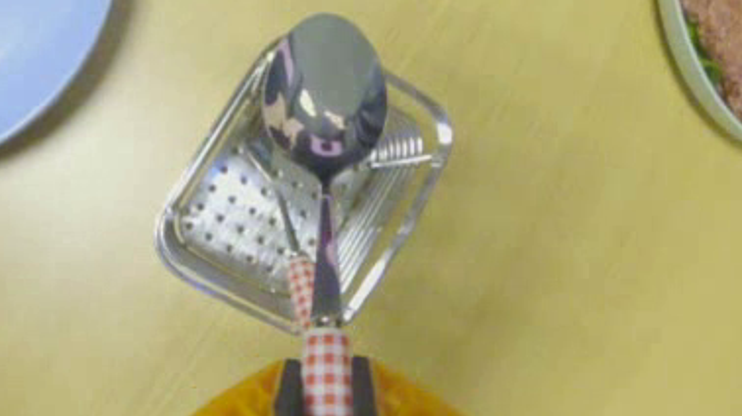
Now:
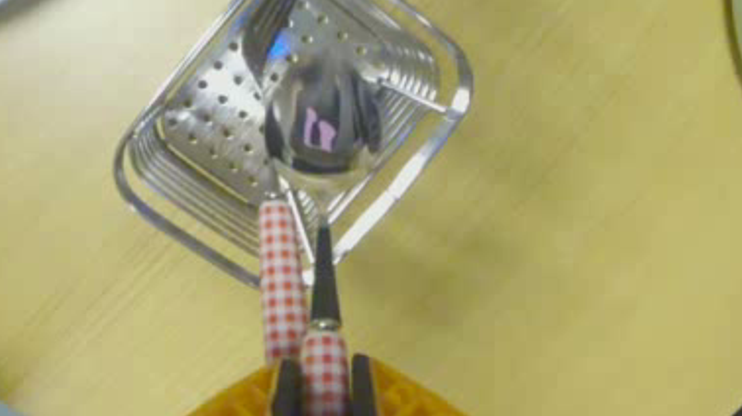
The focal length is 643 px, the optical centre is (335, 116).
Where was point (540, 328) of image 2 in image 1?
[569, 372]
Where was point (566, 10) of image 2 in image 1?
[521, 78]
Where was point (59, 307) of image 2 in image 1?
[104, 415]
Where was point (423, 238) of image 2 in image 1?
[438, 303]
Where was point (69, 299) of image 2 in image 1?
[113, 406]
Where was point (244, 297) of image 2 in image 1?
hidden
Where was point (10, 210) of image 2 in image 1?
[46, 325]
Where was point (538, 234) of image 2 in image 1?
[545, 283]
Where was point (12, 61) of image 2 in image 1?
[33, 184]
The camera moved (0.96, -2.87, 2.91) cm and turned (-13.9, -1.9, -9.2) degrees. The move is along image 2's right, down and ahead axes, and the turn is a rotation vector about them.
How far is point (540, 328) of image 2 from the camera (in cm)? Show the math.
In image 1: (569, 372)
Lens distortion: too large to triangulate
Depth ≈ 33.4 cm
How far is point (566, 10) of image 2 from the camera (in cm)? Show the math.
In image 1: (521, 78)
Lens distortion: too large to triangulate
Depth ≈ 30.3 cm
